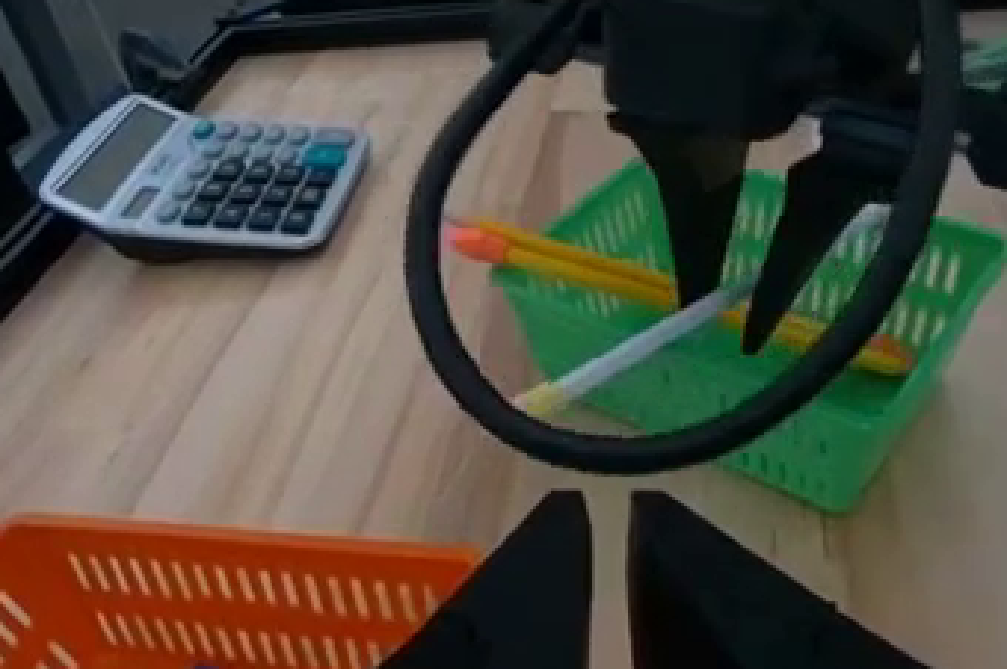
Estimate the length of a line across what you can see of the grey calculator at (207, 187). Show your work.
Actual size ~ 15.2 cm
Opposite edges: (55, 164), (345, 208)
Size in pixels = sqrt((345 - 55)**2 + (208 - 164)**2) = 293 px
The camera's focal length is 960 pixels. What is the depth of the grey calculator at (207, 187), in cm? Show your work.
Depth = focal length * actual size / size in pixels = 960 * 15.2 / 293 = 49.8 cm
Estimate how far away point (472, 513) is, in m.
0.338
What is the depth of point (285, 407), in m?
0.394
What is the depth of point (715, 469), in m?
0.339
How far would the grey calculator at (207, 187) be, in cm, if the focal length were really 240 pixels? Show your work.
Depth = focal length * actual size / size in pixels = 240 * 15.2 / 293 = 12.5 cm
